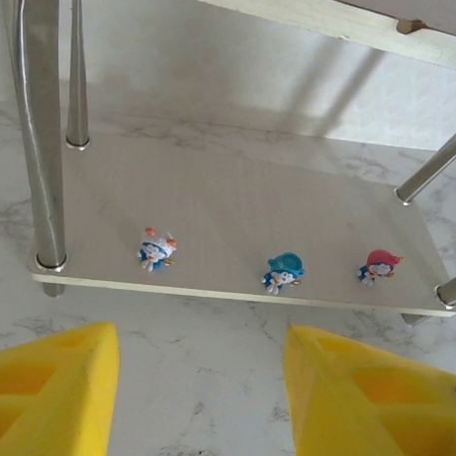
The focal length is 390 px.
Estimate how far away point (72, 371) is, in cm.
6.7
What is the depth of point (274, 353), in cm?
44.2
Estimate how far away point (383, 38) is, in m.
0.18
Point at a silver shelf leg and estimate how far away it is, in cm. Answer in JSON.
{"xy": [30, 7], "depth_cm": 17.2}
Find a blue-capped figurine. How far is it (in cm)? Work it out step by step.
Pixel: (287, 269)
Edges: (262, 281), (302, 263)
Size in the image = √((302 − 262)² + (281 − 263)²) = 44 px
Real size ≈ 4.7 cm
Distance = focal length × real size ÷ size in the image = 390 × 4.7 ÷ 44 = 41.7 cm
